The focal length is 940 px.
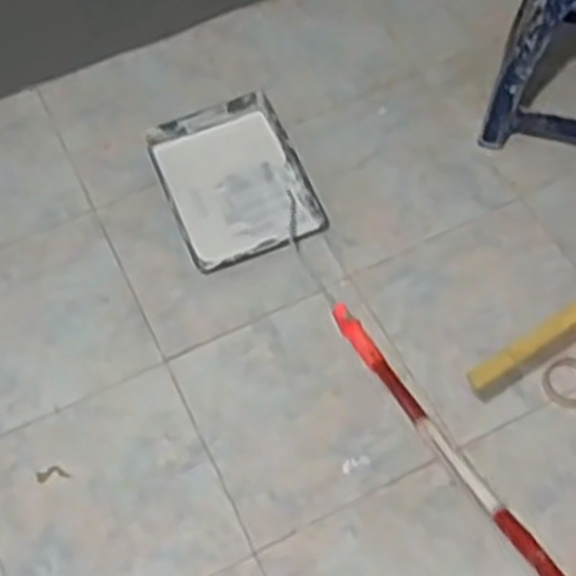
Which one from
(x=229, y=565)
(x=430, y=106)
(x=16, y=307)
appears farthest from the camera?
(x=430, y=106)

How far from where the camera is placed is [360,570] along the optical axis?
5.043 feet

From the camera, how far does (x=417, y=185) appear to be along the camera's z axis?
72.30 inches

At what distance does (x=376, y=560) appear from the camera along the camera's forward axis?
5.053ft

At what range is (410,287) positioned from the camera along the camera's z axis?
1871mm

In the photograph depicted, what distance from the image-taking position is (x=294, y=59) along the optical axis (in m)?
2.082

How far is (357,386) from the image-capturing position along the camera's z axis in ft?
5.527

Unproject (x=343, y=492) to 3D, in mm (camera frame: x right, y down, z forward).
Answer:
(91, 339, 1595)

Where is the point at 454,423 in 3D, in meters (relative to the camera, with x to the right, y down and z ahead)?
(0.288, 0.233, 1.656)

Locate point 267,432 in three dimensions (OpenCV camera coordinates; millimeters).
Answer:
(-37, 250, 1652)

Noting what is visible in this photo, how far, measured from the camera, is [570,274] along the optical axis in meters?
1.778

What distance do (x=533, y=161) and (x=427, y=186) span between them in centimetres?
24.6

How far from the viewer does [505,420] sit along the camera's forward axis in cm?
164.1

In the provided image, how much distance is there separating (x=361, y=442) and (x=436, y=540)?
0.660ft

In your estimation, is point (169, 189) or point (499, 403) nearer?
point (499, 403)

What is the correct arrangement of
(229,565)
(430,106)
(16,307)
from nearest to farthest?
(229,565) → (16,307) → (430,106)

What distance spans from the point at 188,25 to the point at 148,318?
0.688 m

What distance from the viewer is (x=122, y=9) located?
187.1 cm

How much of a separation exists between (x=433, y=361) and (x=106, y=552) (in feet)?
2.171

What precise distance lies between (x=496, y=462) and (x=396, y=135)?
2.418 ft

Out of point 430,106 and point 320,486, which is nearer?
point 320,486

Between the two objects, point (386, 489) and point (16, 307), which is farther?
point (16, 307)

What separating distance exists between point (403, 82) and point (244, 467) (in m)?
0.917
